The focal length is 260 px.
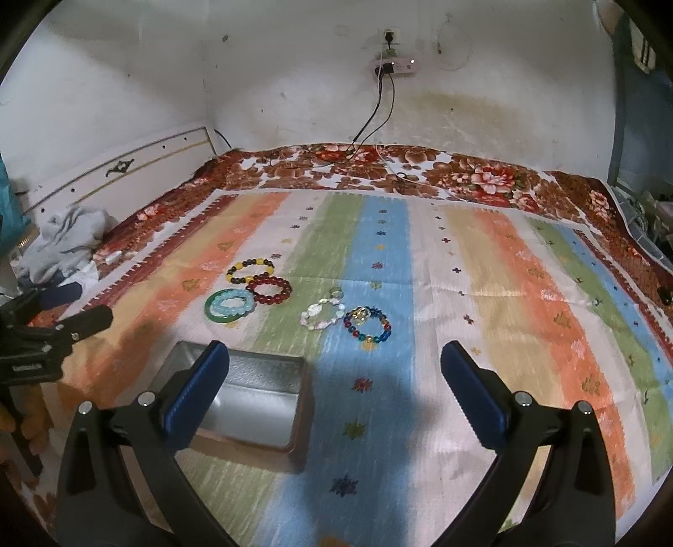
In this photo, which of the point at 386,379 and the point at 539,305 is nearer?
the point at 386,379

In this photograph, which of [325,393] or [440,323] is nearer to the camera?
[325,393]

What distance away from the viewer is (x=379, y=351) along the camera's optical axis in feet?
0.987

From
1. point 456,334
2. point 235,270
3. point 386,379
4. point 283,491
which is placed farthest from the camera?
point 235,270

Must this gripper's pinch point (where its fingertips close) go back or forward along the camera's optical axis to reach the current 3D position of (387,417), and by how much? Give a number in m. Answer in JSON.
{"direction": "forward", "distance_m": 0.097}

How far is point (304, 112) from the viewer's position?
103.5 cm

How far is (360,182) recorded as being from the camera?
83.8 centimetres

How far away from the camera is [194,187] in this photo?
86.7 cm

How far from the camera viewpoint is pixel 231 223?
61.6 centimetres

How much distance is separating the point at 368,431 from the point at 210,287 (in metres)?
0.343

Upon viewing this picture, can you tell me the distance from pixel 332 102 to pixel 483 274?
3.239 feet

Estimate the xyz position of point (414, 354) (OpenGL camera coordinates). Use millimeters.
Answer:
(95, -100, -293)

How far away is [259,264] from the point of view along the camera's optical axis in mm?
466

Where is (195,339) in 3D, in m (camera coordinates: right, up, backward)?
(-0.194, -0.092, -0.310)

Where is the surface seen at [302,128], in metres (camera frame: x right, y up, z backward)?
(-0.163, 0.680, -1.083)

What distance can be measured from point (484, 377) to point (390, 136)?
3.719ft

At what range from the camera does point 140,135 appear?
2.472ft

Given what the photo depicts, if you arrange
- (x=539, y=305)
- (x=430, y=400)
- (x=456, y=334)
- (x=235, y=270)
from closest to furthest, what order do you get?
1. (x=430, y=400)
2. (x=456, y=334)
3. (x=539, y=305)
4. (x=235, y=270)

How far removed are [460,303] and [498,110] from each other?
98.5 centimetres

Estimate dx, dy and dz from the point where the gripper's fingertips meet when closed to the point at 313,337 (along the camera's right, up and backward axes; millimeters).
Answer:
(-31, -47, -195)

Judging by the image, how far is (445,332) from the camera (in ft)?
1.040

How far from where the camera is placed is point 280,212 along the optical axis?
655mm

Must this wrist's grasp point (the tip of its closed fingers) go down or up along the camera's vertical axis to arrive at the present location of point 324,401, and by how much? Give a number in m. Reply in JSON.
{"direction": "down", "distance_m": 0.099}

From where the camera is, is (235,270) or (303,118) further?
(303,118)

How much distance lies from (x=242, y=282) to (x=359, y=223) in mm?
301

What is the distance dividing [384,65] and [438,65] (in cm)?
24.5

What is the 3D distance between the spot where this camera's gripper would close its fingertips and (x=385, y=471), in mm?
153
